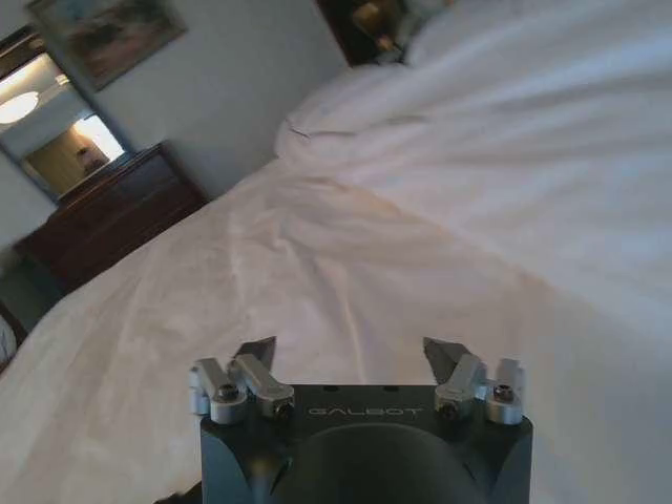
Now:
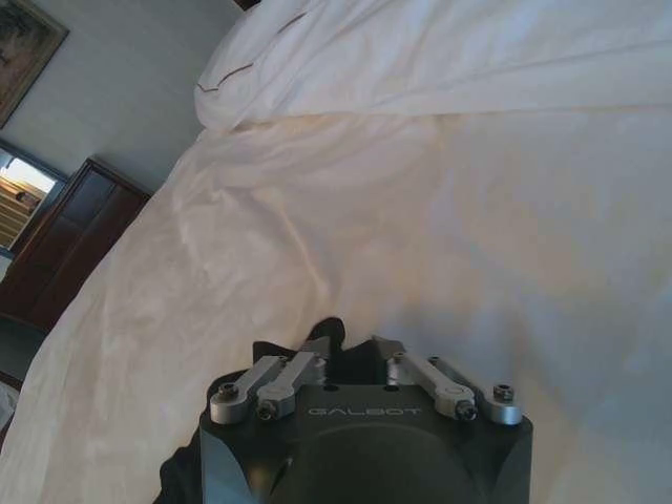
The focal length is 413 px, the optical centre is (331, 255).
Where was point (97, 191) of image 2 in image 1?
[156, 176]
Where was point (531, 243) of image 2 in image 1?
[597, 462]
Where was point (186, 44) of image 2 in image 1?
[283, 71]
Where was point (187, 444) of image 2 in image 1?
[186, 491]
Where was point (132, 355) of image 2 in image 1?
[151, 366]
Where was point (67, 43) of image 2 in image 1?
[181, 39]
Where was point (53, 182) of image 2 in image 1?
[121, 151]
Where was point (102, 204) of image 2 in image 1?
[156, 186]
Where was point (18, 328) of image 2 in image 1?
[37, 272]
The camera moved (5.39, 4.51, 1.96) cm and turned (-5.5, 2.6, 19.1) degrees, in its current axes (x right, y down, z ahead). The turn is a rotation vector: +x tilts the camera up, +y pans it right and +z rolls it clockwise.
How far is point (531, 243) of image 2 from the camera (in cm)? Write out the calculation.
In image 1: (597, 462)
Lens distortion: small
With the camera's turn undone = (597, 462) rotated by (5.5, -2.6, -19.1) degrees = (607, 322)
Shift in y = 322 - 243 = 79 px
Pixels from centre = 322 - 255 = 67 px
Depth = (focal length * move down - pixels from centre * move ahead) / shift = (413 * 4.51 - 67 * 1.96) / 79 = (1862.63 - 131.32) / 79 = 1731.31 / 79 = 21.9 cm
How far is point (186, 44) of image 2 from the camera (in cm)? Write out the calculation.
In image 1: (283, 71)
Lens distortion: small
With the camera's turn undone = (283, 71) rotated by (5.5, -2.6, -19.1) degrees = (194, 51)
Shift in x = 194 - 186 = 8 px, too small to triangulate
Depth ≈ 286.8 cm
